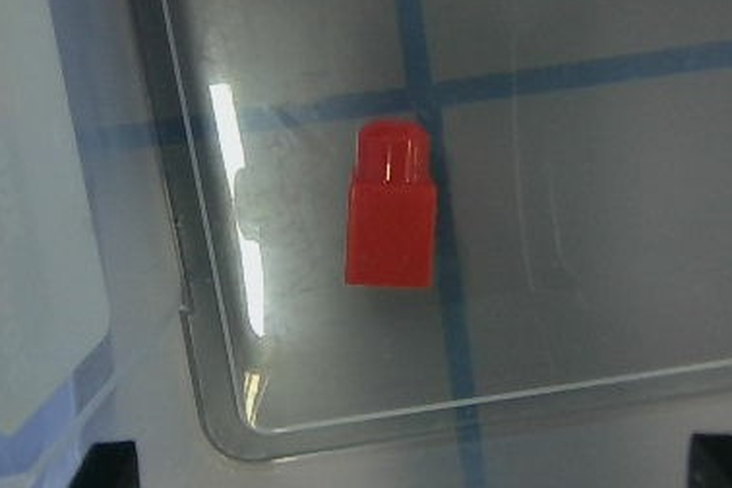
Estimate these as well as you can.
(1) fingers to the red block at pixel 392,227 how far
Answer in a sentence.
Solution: Distance from the claw tips to the red block at pixel 392,227 is estimated at 15.9 centimetres.
